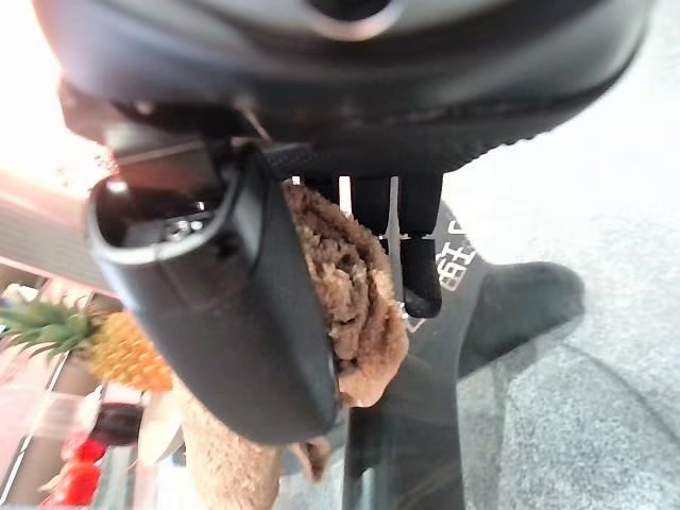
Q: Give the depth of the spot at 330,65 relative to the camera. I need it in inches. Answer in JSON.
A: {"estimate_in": 1.7}
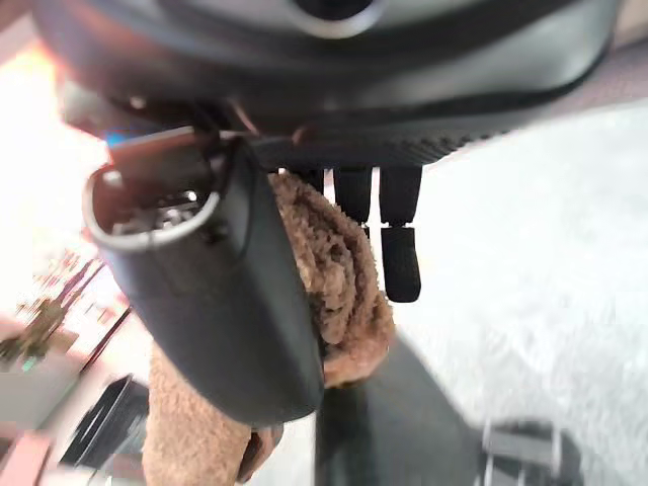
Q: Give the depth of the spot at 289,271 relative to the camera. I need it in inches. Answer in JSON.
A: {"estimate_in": 3.0}
